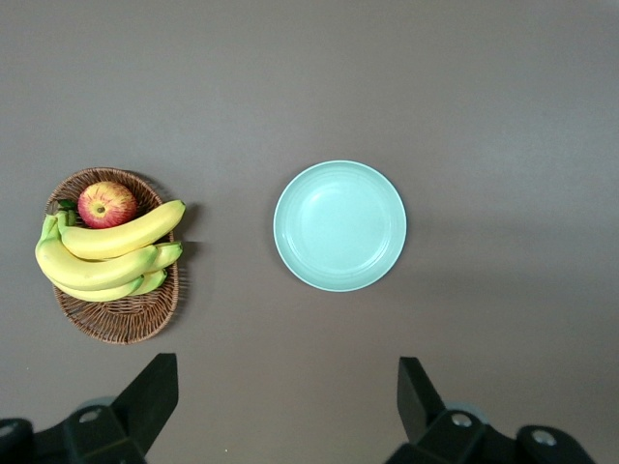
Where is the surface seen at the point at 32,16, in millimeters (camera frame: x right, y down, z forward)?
(-419, -328, 558)

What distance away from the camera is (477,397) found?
0.617 meters

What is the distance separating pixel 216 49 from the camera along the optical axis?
0.555 m

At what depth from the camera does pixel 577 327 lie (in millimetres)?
593

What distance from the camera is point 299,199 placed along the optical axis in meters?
0.575

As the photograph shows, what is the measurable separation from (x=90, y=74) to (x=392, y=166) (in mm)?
481

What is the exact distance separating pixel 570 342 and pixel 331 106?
1.748ft

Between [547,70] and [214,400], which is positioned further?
[214,400]

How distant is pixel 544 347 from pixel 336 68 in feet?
1.800

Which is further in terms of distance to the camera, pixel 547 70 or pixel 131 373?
pixel 131 373

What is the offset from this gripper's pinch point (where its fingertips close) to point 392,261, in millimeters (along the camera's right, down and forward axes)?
(131, -24, 405)

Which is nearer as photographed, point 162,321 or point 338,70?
point 338,70

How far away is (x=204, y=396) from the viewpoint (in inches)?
25.14

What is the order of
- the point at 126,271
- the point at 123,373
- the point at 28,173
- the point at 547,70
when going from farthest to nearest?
the point at 123,373
the point at 28,173
the point at 547,70
the point at 126,271

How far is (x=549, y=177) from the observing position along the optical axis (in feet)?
1.844

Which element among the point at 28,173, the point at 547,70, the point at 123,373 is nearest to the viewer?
the point at 547,70

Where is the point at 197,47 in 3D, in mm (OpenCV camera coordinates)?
(-171, -282, 556)

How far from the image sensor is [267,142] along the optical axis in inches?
22.54

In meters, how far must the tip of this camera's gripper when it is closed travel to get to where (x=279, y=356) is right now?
0.479

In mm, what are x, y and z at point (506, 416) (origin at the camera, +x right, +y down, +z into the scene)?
(323, 300, 619)

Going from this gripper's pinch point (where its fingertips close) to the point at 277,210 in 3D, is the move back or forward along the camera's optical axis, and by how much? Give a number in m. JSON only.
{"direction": "forward", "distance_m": 0.398}

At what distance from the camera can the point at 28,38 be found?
56.3cm

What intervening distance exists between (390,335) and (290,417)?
0.222 m

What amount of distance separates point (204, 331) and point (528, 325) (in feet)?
1.726

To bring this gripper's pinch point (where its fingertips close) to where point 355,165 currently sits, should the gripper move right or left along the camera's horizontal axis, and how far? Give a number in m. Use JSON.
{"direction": "right", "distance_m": 0.073}

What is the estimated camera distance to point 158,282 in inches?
22.23

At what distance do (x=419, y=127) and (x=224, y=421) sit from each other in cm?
58.3
